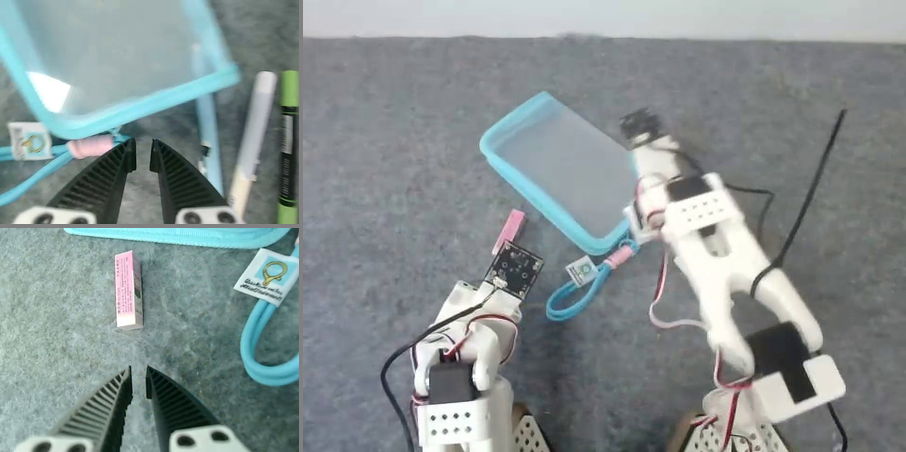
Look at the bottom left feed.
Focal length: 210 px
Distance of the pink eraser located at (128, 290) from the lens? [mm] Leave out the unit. 150
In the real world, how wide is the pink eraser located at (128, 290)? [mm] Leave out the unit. 20
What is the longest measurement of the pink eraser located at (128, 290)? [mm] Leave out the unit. 57
